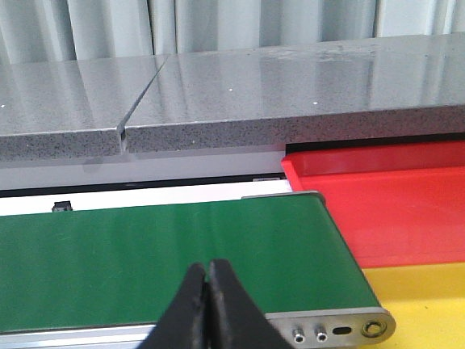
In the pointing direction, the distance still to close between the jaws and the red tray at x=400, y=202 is 34.8 centimetres.
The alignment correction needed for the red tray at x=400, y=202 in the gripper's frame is 23.1 centimetres to the right and 11.9 centimetres down.
